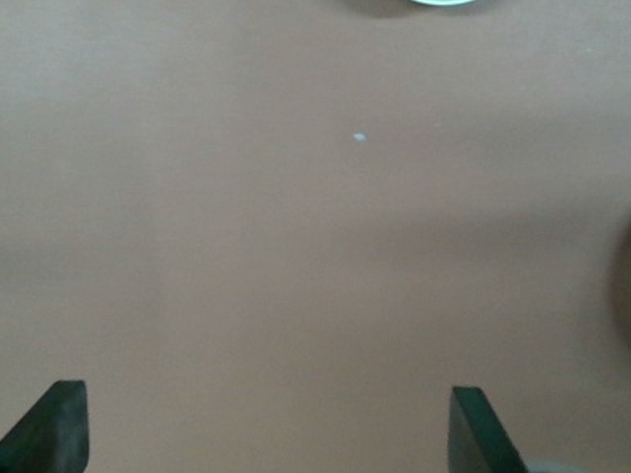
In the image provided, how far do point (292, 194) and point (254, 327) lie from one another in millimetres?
119

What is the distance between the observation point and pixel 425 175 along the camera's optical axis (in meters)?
0.51

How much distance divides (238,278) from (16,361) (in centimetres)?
20.3

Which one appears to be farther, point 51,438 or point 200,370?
point 200,370

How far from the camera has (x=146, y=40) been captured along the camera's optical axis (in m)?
0.47

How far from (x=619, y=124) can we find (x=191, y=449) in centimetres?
45.9

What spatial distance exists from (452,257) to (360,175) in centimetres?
10.6

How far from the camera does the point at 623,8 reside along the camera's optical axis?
479mm

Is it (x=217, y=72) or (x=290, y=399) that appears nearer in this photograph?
(x=217, y=72)

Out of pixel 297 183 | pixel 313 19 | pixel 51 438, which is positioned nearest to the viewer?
pixel 51 438

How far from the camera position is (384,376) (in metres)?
0.55

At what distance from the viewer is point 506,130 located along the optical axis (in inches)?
19.64

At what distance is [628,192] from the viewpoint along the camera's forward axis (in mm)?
516

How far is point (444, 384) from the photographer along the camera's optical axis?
0.55 m

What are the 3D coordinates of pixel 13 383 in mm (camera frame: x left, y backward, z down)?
(259, -532, 125)

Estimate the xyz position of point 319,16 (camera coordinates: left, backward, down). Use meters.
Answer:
(-0.003, -0.470, -0.172)

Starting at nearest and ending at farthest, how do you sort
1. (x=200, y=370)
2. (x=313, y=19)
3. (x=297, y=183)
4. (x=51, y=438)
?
1. (x=51, y=438)
2. (x=313, y=19)
3. (x=297, y=183)
4. (x=200, y=370)

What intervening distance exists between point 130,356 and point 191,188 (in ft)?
0.51

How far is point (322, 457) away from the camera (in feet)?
1.85

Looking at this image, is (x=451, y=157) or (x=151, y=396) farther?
(x=151, y=396)

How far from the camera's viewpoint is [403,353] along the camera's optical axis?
54.2cm

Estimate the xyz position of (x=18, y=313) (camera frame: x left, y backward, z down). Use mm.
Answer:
(250, -517, 64)

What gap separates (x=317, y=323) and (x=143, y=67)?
0.834ft
